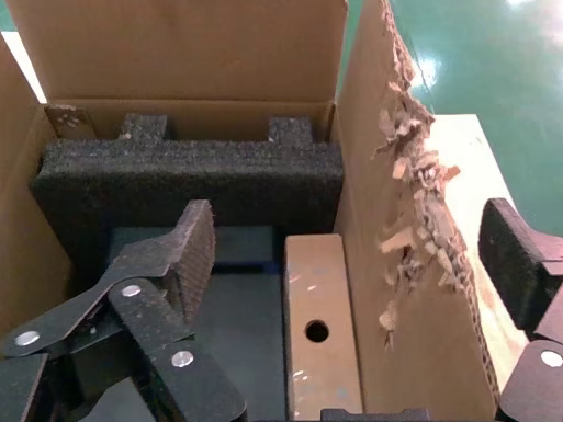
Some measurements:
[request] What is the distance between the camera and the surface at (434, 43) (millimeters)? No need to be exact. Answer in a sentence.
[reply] I'd say 1638mm.
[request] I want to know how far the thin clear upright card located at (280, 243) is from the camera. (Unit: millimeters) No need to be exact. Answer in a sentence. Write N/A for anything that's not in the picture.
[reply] N/A
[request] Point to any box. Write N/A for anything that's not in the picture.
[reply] (322, 326)
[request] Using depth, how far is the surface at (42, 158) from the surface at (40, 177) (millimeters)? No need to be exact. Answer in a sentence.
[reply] I get 41mm.
